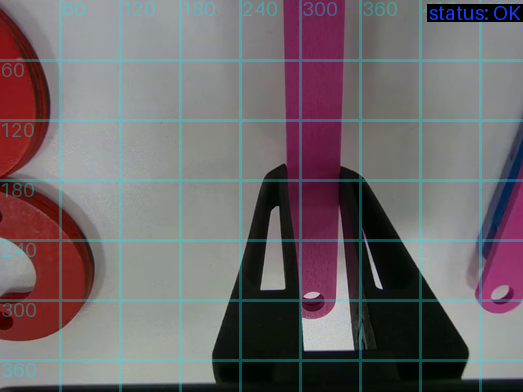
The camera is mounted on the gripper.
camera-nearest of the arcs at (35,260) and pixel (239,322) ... Pixel (239,322)
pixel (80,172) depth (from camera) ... 14.4cm
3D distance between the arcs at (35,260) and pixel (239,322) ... 11.4cm
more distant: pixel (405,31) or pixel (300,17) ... Pixel (405,31)
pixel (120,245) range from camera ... 15.4cm
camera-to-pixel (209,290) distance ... 15.9cm
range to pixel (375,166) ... 13.7cm
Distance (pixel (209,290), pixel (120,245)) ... 4.3cm
